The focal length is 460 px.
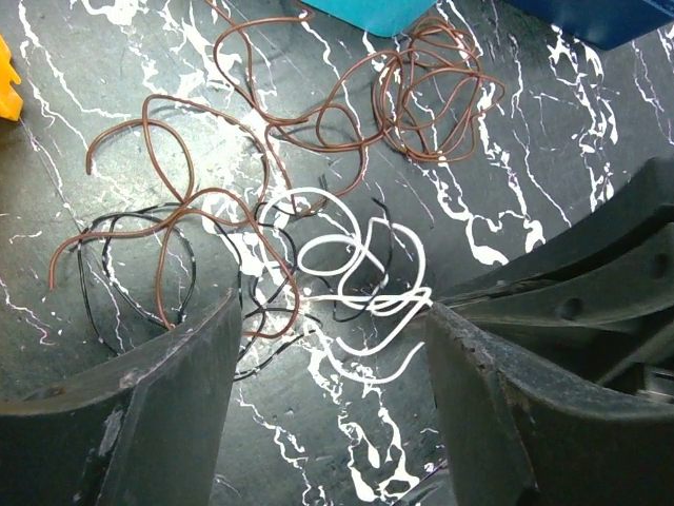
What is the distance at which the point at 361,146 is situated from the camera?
27.2 cm

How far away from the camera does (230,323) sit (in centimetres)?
14.0

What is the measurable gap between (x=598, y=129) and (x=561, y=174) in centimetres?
5.6

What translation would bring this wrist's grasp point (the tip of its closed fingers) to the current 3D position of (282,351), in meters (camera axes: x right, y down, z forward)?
(-0.028, 0.036, 0.104)

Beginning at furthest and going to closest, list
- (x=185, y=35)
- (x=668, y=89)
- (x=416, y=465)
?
(x=668, y=89) > (x=416, y=465) > (x=185, y=35)

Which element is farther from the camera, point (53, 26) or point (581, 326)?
point (53, 26)

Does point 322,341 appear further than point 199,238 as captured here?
Yes

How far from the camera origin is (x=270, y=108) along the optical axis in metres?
0.251

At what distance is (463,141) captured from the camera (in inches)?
11.93

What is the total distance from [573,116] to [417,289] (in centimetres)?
18.8

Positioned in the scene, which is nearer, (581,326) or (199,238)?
(581,326)

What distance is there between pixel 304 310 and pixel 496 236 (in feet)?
0.479

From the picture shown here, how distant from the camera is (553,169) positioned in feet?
1.098

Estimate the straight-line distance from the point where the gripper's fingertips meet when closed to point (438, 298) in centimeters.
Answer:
7.4

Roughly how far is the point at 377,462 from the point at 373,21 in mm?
262

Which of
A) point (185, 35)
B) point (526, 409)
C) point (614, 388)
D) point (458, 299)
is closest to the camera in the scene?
point (526, 409)

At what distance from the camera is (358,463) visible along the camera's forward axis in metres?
0.271

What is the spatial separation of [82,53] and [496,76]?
25.4 cm

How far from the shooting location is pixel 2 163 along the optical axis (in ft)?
0.665

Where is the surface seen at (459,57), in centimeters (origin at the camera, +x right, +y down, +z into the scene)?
(8.2, -13.0, 30.3)

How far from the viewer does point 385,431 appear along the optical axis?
0.278 metres

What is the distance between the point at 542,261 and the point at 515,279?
12 mm

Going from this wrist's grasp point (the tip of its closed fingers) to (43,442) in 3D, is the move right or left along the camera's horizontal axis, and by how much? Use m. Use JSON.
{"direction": "left", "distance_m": 0.031}

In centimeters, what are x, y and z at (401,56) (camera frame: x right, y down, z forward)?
(4.0, -12.3, 28.5)

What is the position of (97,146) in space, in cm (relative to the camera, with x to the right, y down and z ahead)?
(-11.5, -5.1, 21.8)

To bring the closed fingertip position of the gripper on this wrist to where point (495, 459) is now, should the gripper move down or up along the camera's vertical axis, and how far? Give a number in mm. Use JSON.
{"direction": "down", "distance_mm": 20}

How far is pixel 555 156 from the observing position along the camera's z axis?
1.103 ft
